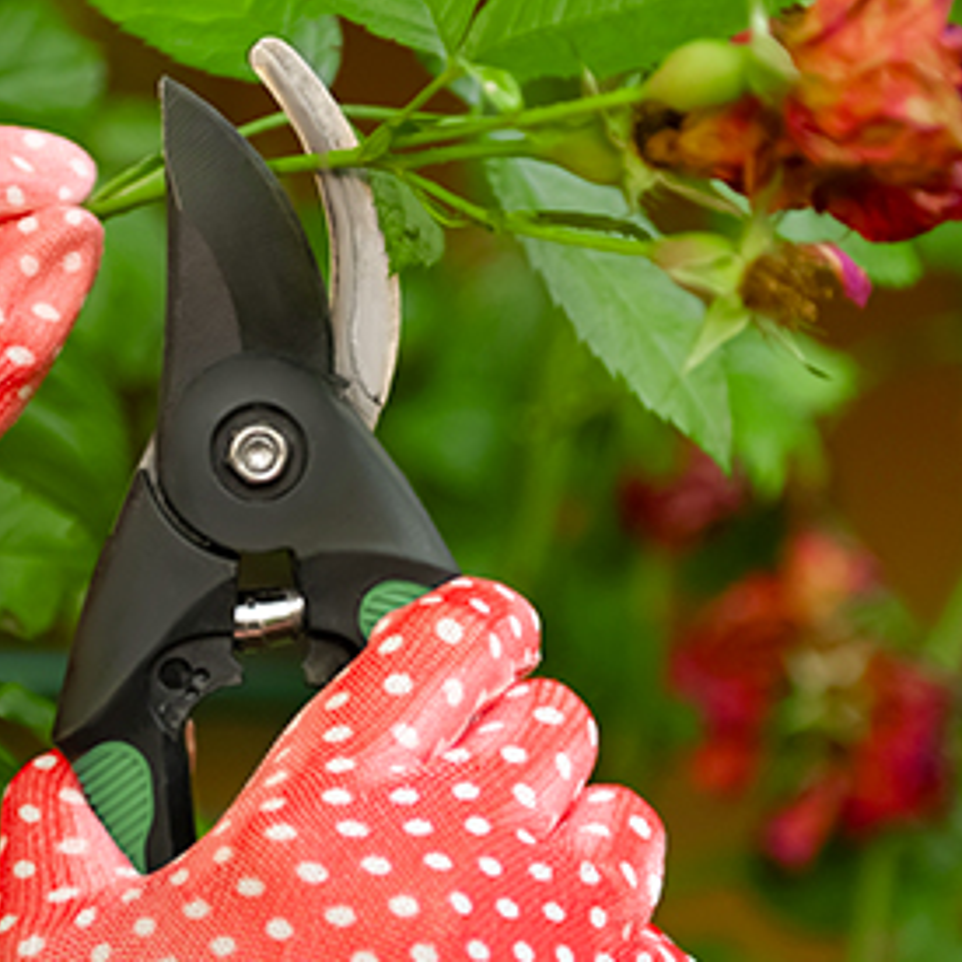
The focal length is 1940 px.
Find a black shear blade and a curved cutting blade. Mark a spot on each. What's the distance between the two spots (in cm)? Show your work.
Black shear blade: at (232, 253), depth ≈ 29.4 cm
Curved cutting blade: at (344, 232), depth ≈ 30.2 cm
Difference across the image ≈ 1.7 cm
Depth difference = 30.2 − 29.4 = 0.8 cm
Distance = √(difference across the image² + depth difference²) = √(1.7² + 0.8²) = 1.9 cm
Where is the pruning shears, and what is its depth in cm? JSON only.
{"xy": [243, 467], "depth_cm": 29.5}
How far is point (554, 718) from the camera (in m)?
0.298
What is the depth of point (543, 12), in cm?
29.2
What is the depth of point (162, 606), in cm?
29.1
